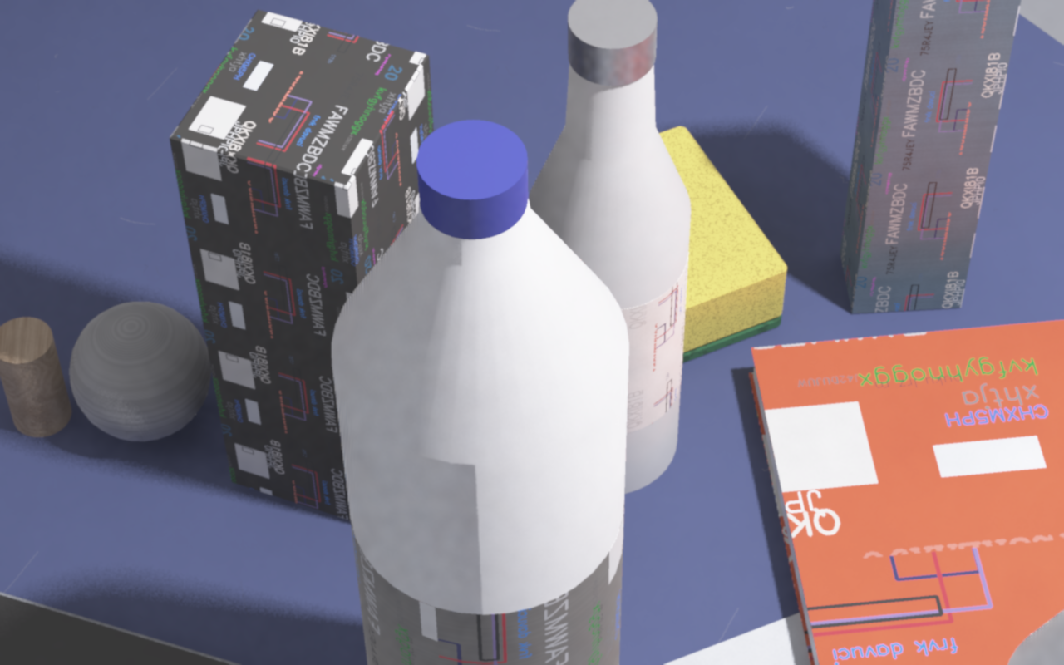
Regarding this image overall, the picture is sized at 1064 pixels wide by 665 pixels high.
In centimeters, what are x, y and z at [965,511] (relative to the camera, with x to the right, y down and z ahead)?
(16.9, 7.0, 92.4)

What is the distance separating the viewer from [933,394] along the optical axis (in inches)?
37.86

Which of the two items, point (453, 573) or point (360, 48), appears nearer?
point (453, 573)

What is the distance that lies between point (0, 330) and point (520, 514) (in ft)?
1.102

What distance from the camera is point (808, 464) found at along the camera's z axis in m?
0.940

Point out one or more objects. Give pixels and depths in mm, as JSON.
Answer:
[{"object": "ball", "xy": [140, 371], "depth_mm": 934}, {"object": "bottle", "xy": [484, 426], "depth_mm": 669}]

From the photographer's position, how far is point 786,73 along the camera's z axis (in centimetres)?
111.0

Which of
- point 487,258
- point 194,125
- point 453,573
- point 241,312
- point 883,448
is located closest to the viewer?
point 487,258

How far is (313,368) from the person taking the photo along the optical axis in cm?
87.8

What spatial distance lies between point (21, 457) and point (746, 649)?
30.6cm

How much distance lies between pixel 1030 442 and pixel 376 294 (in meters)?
0.366

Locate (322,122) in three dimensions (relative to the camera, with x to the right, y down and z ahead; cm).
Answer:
(-7.2, -7.2, 81.2)

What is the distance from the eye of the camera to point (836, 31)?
1128 millimetres

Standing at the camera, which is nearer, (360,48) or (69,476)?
(360,48)

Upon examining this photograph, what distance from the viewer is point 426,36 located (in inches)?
44.47

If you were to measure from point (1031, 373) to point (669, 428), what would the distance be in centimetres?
15.3

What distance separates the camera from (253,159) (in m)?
0.801

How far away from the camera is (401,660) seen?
0.772 meters
